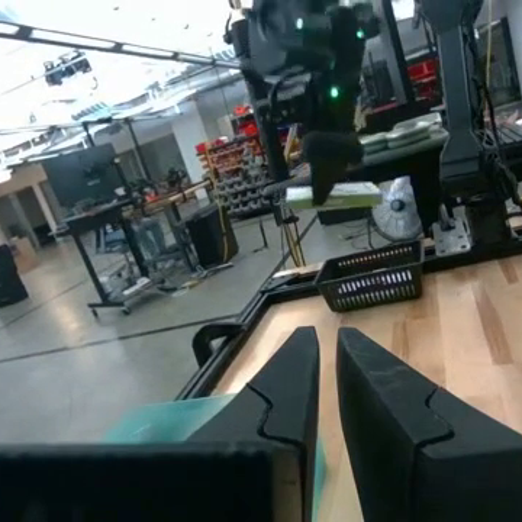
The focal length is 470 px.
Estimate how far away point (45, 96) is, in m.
4.851
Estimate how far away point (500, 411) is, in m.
0.376
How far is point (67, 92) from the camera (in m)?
4.872
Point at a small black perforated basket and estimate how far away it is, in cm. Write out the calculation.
Pixel: (364, 280)
Edge pixels: (317, 288), (421, 268)
Apparent size = √((421 - 317)² + (288 - 268)²) = 106 px
True size ≈ 14.0 cm
Distance = focal length × true size / apparent size = 470 × 14.0 / 106 = 62.1 cm
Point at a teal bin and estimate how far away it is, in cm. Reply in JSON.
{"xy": [158, 422], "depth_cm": 41.4}
